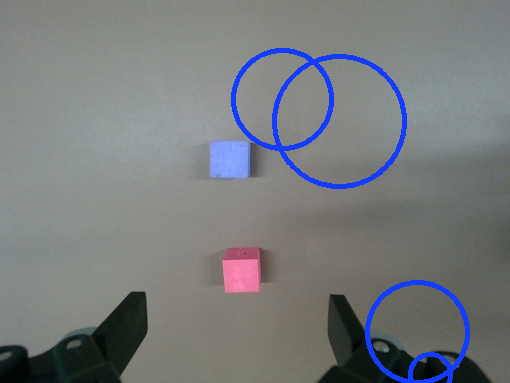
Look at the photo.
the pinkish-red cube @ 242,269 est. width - 0.065 meters.
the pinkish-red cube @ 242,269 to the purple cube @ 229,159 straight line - 0.184 meters.
